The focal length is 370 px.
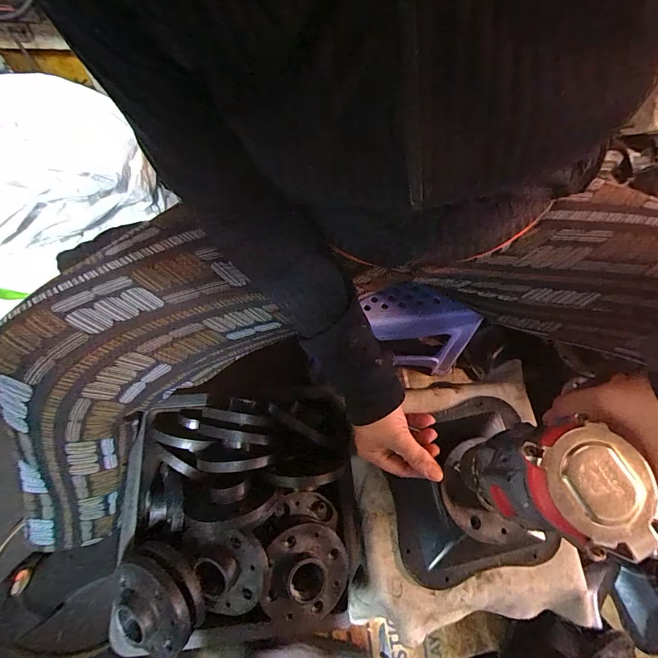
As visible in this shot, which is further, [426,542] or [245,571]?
[426,542]

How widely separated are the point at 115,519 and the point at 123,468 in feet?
0.404

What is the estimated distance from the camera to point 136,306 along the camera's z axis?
1.088 feet

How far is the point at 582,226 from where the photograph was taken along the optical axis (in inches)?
15.62

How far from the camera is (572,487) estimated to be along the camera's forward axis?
0.583 ft

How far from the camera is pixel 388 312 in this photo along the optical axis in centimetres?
52.7

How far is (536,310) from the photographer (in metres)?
0.437

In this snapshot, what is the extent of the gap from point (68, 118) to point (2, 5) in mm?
247

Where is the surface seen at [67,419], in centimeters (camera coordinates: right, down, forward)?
(-23.9, 8.3, 33.4)

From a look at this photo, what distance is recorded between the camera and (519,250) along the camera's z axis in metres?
0.414

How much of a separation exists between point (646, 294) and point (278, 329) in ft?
1.277

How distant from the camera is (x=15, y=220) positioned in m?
0.561

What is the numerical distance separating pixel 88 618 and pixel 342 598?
19.18 inches

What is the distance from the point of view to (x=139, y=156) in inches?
27.61

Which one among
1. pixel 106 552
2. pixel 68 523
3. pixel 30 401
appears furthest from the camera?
pixel 106 552

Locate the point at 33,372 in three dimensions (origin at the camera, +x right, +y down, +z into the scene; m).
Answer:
(-0.248, 0.037, 0.306)

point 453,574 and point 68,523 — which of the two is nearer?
point 453,574

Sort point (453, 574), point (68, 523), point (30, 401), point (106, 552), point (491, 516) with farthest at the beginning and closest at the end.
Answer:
point (106, 552)
point (68, 523)
point (453, 574)
point (491, 516)
point (30, 401)

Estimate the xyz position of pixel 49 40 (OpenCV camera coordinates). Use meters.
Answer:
(-0.593, -0.613, 0.775)

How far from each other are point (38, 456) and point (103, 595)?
1.318 ft

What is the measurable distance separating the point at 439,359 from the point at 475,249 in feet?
1.139

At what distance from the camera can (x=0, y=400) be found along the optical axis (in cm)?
32.1
